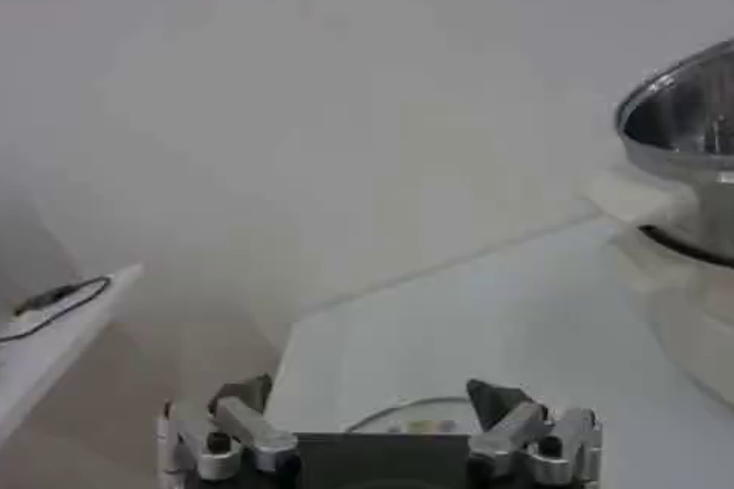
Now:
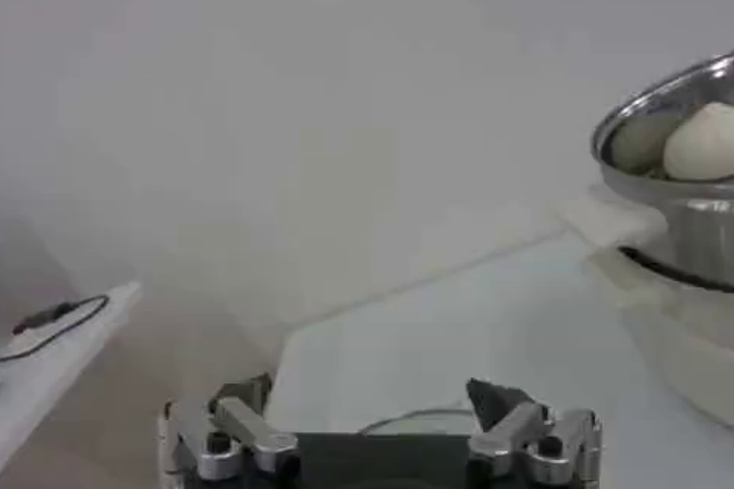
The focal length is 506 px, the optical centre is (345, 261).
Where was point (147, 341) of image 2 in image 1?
[149, 326]
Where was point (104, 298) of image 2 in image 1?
[106, 280]
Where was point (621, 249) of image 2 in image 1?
[646, 230]
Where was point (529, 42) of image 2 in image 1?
[546, 22]
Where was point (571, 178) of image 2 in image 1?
[585, 165]
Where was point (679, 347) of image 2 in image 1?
[702, 334]
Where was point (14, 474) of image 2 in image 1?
[14, 459]
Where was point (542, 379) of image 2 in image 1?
[550, 369]
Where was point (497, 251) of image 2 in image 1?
[507, 239]
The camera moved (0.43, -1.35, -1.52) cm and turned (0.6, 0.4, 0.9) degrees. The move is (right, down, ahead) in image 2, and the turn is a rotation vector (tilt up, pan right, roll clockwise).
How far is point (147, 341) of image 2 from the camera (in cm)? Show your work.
In image 1: (149, 326)
Lens distortion: small
Corrected for the turn = (149, 326) rotated by (-0.6, -0.4, -0.9) degrees = (146, 335)
Shift in y = 335 - 341 = -6 px, too small to triangulate
Depth ≈ 89.6 cm
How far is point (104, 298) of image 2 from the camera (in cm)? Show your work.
In image 1: (106, 280)
Lens distortion: small
Corrected for the turn = (106, 280) rotated by (-0.6, -0.4, -0.9) degrees = (102, 289)
Shift in y = 289 - 298 = -9 px, too small to triangulate
Depth ≈ 68.4 cm
